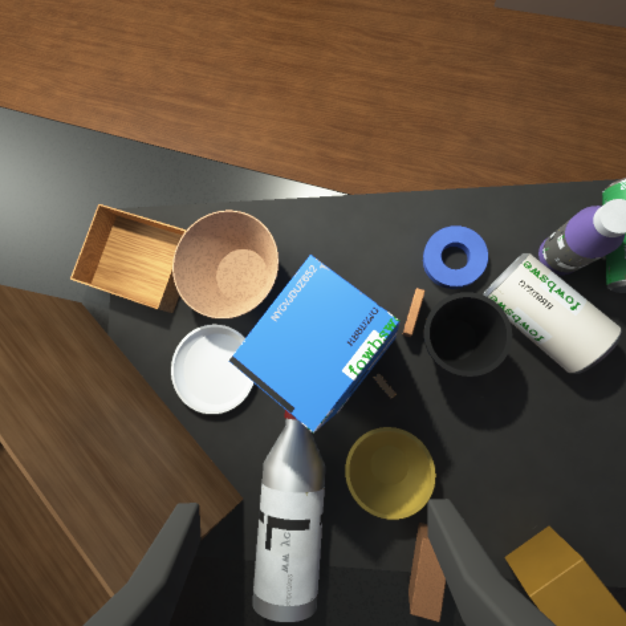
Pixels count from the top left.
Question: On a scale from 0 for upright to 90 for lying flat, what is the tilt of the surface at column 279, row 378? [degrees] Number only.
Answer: 90

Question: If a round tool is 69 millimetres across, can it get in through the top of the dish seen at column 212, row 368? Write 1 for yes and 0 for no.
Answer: 1

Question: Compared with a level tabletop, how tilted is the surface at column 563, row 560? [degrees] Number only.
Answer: 90

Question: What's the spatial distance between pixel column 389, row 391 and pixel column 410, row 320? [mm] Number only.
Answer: 81

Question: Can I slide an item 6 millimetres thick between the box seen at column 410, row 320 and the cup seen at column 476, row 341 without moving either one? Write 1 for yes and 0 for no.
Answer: 1

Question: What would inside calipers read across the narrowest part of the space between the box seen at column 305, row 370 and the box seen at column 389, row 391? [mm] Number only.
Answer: 8

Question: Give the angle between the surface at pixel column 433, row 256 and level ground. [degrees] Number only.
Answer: 0

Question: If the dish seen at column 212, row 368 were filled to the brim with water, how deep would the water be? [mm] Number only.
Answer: 13

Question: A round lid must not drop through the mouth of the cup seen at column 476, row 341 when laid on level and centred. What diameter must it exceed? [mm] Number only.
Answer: 71

